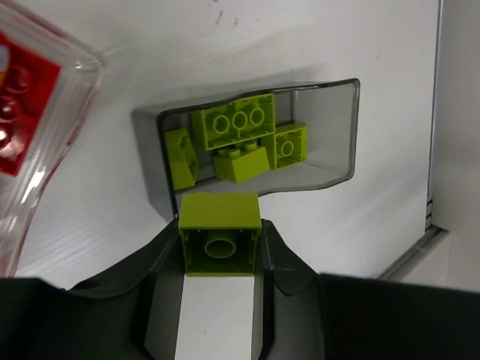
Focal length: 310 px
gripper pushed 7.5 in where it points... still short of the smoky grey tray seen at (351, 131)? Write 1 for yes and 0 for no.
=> 0
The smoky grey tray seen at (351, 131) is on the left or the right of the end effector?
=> Right, that's it.
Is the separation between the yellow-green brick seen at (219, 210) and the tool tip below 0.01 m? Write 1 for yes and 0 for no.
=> 0
